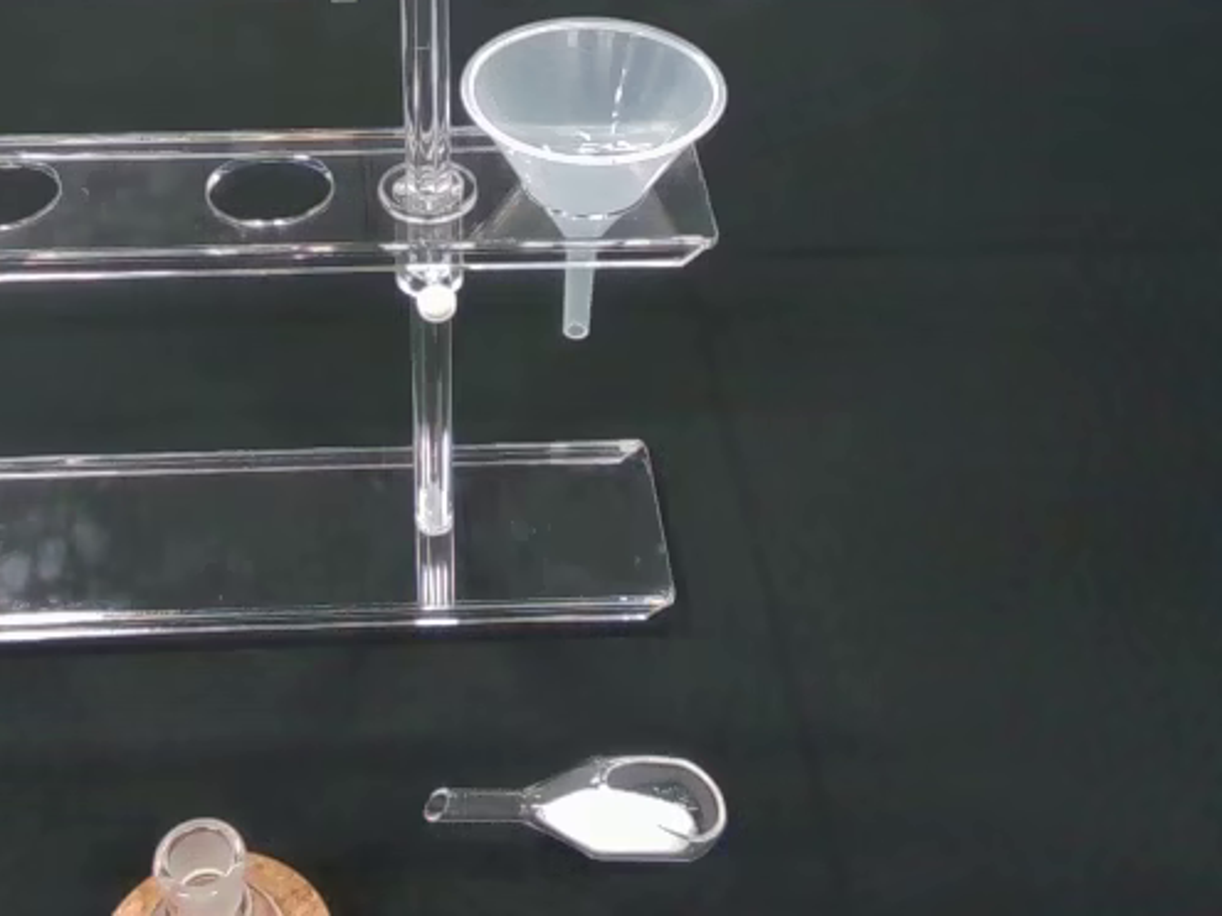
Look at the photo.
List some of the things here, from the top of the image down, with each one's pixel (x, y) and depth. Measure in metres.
1. clear scoop: [586, 112]; 0.549 m
2. clear scoop: [650, 808]; 0.539 m

